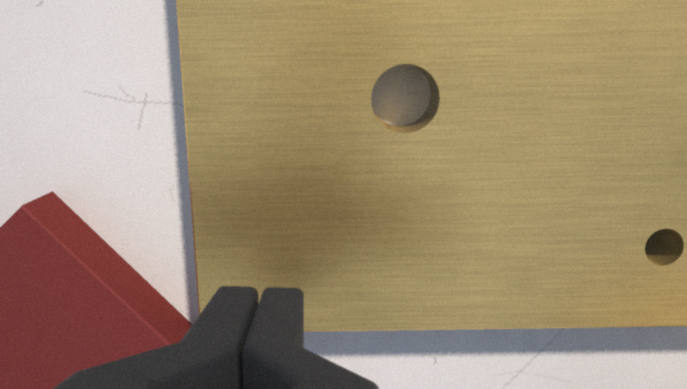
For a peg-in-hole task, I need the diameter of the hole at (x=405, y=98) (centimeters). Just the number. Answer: 1.7
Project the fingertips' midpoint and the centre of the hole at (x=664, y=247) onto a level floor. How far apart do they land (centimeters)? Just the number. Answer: 10.2
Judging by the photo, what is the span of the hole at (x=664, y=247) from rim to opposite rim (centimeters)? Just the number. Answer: 1.0
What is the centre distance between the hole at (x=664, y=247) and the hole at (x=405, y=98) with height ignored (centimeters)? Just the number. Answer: 7.8
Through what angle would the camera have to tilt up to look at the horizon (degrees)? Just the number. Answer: 77
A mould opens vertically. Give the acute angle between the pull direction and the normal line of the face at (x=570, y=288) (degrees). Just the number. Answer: 0
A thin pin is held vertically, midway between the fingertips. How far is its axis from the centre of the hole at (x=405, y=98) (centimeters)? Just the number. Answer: 5.9
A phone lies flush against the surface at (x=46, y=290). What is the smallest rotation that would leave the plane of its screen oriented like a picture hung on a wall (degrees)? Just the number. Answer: 90
